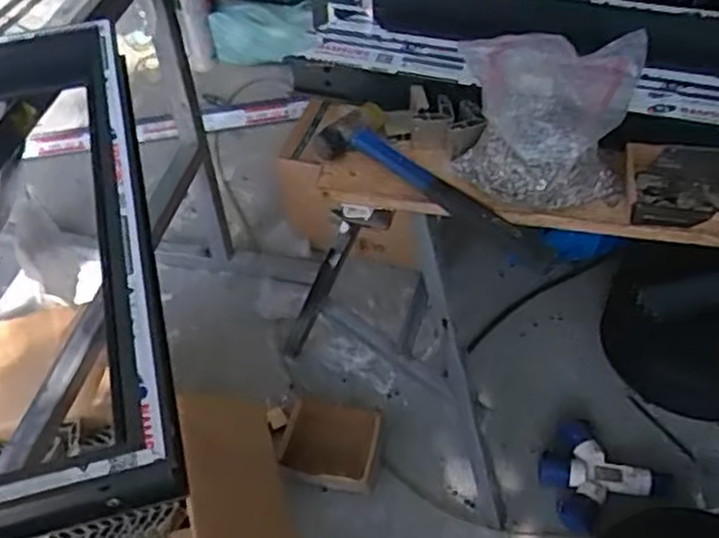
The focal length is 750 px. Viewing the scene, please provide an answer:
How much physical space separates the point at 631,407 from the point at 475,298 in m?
0.382

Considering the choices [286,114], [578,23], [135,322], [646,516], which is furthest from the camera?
[286,114]

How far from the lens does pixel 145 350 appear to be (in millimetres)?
560

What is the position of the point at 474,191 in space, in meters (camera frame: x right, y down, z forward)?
(0.121, -0.082, 0.790)

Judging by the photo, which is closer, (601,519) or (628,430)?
(601,519)

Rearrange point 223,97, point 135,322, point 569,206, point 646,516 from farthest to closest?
point 223,97 > point 646,516 > point 569,206 > point 135,322

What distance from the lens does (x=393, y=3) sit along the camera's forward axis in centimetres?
92.0

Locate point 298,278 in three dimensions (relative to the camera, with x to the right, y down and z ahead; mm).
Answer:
(-131, 20, 1604)

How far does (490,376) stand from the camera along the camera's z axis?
152.6 cm

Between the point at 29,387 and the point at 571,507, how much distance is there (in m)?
0.910

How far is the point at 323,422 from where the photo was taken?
51.47 inches

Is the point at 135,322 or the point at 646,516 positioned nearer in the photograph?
the point at 135,322

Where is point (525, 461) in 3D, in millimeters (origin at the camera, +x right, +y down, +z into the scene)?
(294, 341, 1328)

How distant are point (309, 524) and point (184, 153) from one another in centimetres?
71.9

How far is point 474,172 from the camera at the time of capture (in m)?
0.788

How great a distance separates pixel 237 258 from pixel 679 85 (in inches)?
43.12

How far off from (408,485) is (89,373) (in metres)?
0.577

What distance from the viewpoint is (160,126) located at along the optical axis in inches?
84.12

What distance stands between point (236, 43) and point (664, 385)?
5.683 feet

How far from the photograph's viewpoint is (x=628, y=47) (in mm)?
683

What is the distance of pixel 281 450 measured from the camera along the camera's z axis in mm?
1311

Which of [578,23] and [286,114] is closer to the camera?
[578,23]

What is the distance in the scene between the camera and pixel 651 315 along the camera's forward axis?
1375 mm
